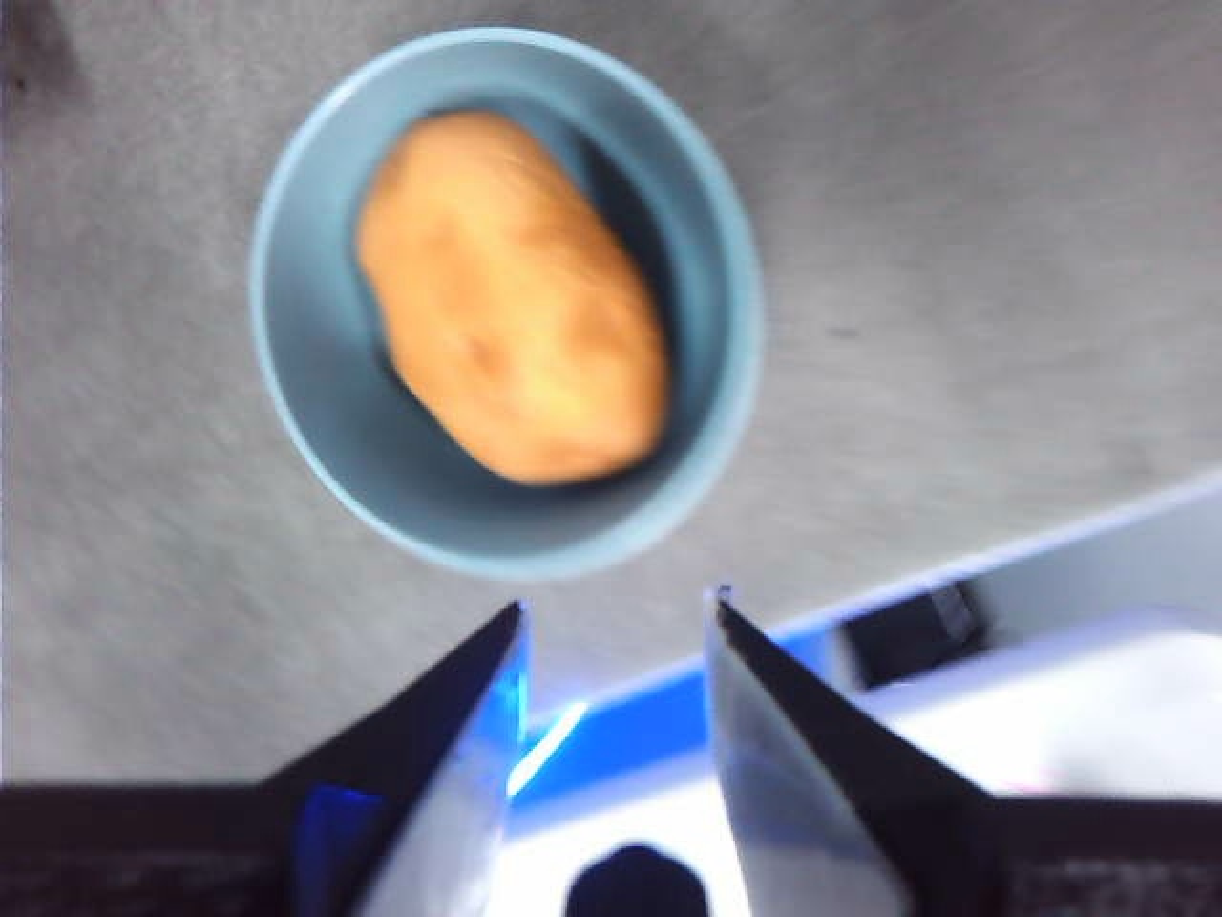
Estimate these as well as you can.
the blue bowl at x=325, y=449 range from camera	0.229 metres
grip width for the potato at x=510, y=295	0.067 metres
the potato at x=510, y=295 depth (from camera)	0.203 metres
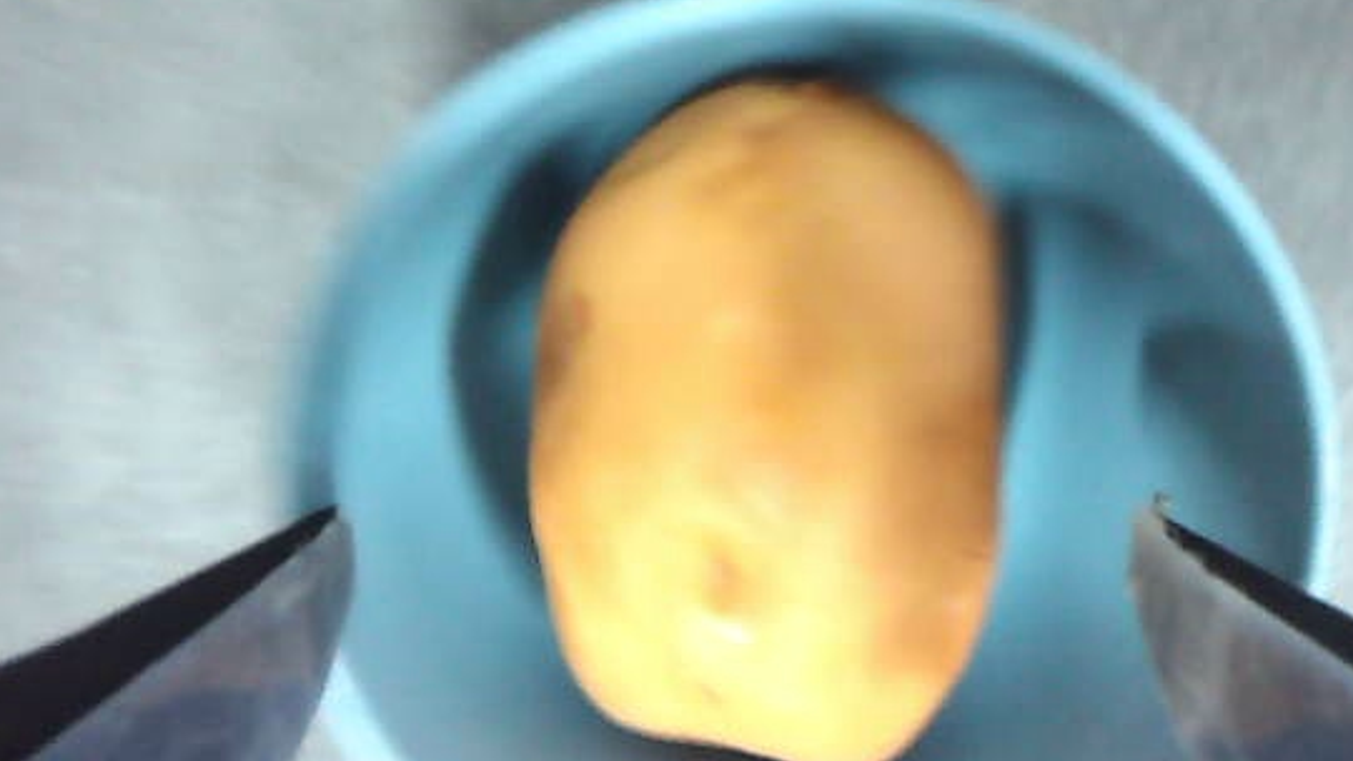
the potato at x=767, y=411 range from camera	0.138 metres
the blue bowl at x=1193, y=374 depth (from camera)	0.151 metres
